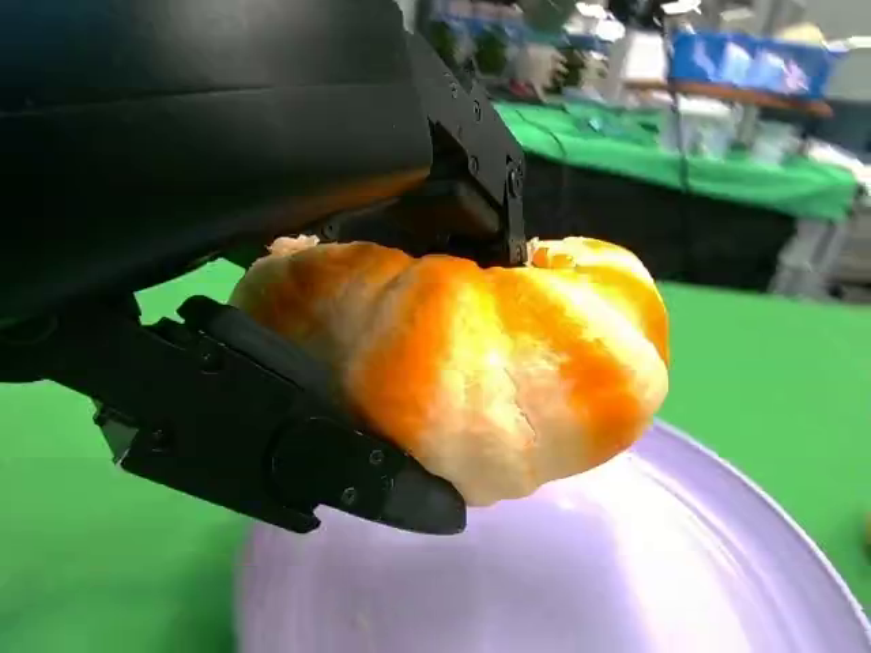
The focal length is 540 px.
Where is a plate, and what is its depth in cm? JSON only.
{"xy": [655, 551], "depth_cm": 20.7}
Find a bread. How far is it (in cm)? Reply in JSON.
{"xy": [512, 377], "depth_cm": 10.9}
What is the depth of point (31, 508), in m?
0.19
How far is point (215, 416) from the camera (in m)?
0.08
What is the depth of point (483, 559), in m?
0.20
